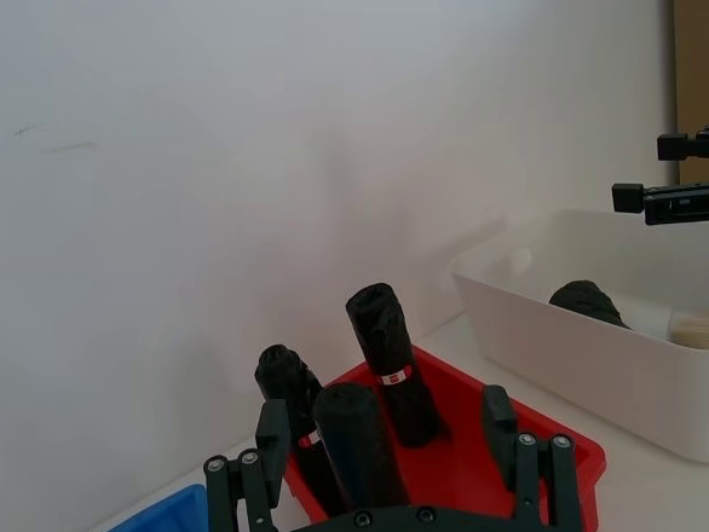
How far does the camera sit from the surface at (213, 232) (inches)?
Depth: 19.2 inches.
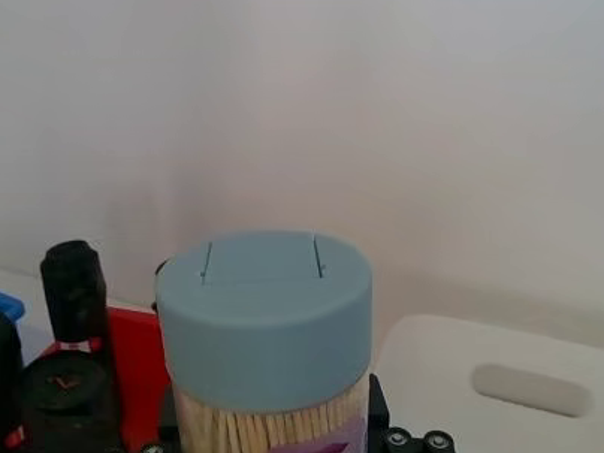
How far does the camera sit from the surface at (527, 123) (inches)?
Depth: 16.4 inches.
